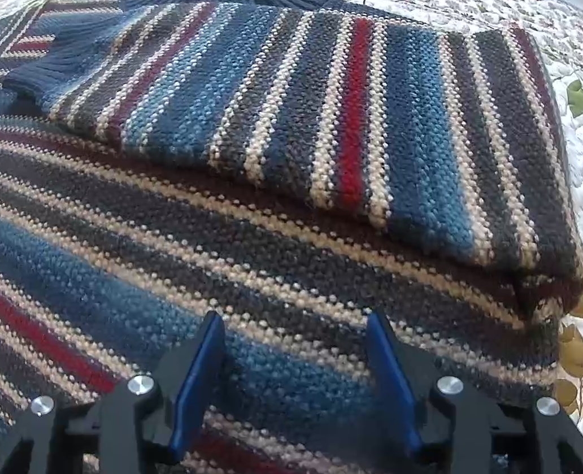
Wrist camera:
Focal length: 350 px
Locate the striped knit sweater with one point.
(x=158, y=226)
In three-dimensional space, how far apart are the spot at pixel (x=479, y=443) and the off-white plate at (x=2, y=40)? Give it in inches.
No off-white plate in view, so I can't say.
